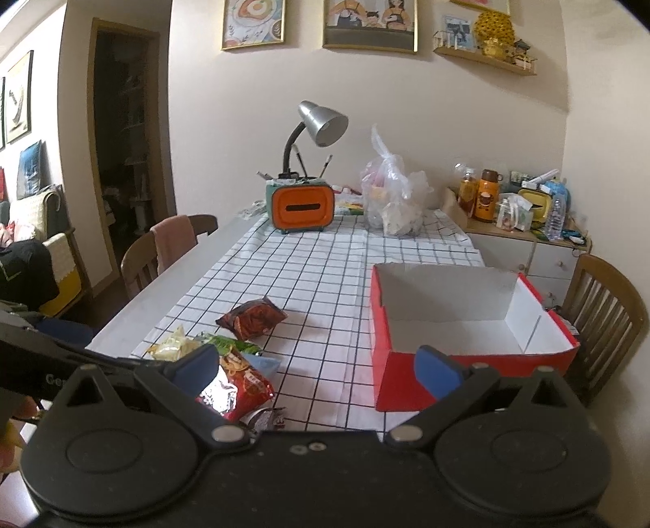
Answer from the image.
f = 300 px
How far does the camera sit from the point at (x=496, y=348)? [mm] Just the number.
445

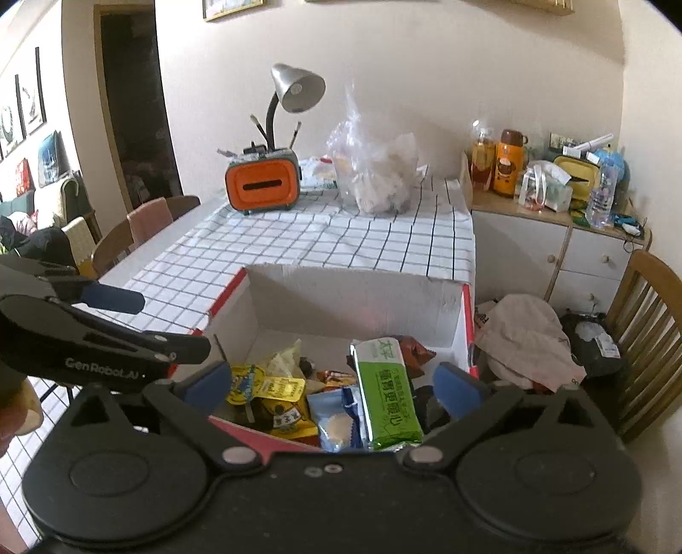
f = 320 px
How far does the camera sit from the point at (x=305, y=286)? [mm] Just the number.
398

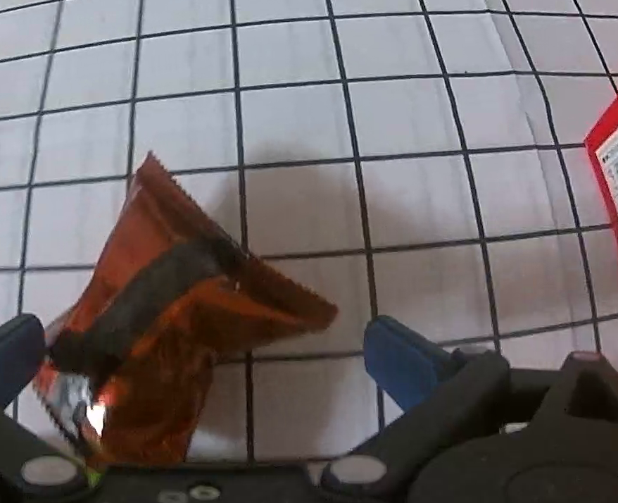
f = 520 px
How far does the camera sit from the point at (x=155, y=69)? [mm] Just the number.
224

